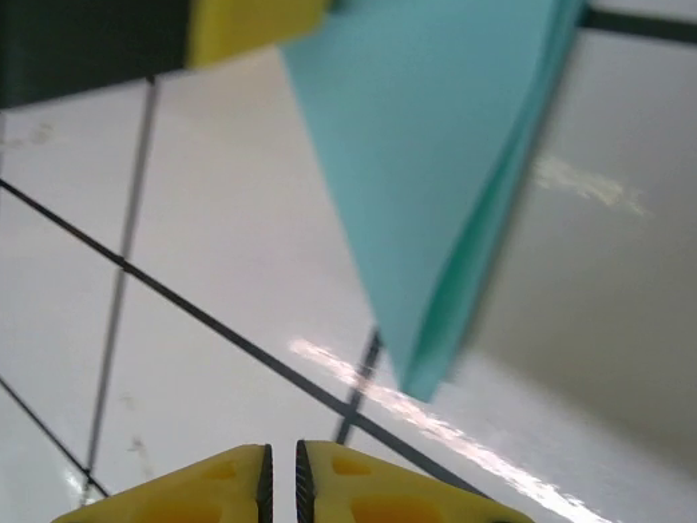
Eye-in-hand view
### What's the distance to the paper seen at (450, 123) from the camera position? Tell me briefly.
Looks like 0.114 m.

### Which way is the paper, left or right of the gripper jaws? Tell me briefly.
The answer is right.

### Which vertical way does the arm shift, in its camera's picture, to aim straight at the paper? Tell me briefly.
Head up to aim at the paper.

